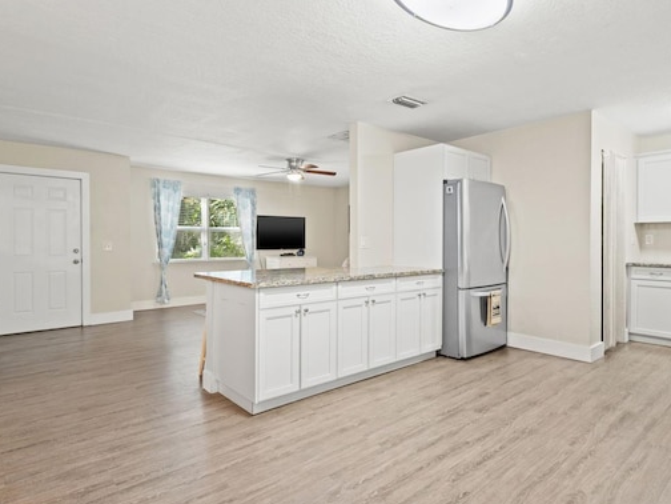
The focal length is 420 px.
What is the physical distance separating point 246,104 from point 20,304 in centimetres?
402

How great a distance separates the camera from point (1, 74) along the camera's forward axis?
309 centimetres

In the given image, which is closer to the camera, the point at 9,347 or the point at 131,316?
the point at 9,347

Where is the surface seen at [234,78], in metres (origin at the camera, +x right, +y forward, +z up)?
(-0.77, 3.22, 1.33)

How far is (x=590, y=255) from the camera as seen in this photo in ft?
13.4

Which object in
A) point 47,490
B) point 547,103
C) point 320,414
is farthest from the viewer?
point 547,103

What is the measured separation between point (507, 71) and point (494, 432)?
98.2 inches

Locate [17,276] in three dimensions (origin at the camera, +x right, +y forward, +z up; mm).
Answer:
(-3995, 5287, -310)

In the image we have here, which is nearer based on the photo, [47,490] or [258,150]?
[47,490]

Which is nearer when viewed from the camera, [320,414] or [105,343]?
[320,414]

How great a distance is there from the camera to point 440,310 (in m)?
4.21

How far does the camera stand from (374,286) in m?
3.56

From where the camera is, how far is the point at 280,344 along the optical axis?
293 cm

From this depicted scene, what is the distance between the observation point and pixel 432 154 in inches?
168

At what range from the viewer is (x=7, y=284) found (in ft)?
17.1

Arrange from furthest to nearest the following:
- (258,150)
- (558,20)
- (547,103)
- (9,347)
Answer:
(258,150) > (9,347) > (547,103) > (558,20)

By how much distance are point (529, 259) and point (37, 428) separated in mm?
4487

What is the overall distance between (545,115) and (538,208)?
0.93m

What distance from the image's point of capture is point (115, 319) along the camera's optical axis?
608cm

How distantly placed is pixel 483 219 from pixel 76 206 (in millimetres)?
5208

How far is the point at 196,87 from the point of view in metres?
3.41

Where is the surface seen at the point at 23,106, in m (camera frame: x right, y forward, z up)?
(-2.84, 3.83, 1.33)

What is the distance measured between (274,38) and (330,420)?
96.0 inches
